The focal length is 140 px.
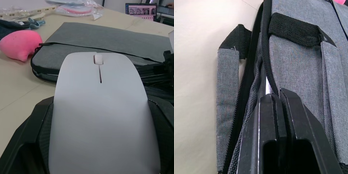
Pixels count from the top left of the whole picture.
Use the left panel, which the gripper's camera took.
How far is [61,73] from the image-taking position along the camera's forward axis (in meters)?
0.095

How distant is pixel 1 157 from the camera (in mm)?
57

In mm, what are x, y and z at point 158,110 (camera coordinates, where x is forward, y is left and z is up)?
(72, -37, -12)

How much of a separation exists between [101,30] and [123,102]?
413mm

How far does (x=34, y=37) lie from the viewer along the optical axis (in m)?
0.357

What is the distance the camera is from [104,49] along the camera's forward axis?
1.080 feet

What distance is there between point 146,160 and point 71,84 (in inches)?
2.23

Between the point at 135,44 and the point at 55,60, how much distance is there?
0.740 feet

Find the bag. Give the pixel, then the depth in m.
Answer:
(111, 36), 0.404 m

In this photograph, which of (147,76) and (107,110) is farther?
(147,76)

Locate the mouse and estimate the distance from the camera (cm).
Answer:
(99, 109), 7.7 cm

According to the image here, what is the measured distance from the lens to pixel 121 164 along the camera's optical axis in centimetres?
6.9

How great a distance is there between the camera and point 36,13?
21.49 inches

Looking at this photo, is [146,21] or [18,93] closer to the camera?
[18,93]

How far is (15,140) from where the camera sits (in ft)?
0.199

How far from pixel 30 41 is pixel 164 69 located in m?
0.294

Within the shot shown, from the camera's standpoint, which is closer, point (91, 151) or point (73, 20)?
point (91, 151)

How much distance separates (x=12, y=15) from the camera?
0.474 m

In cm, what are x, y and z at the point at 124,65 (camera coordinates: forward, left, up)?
(10.6, -2.8, 1.6)
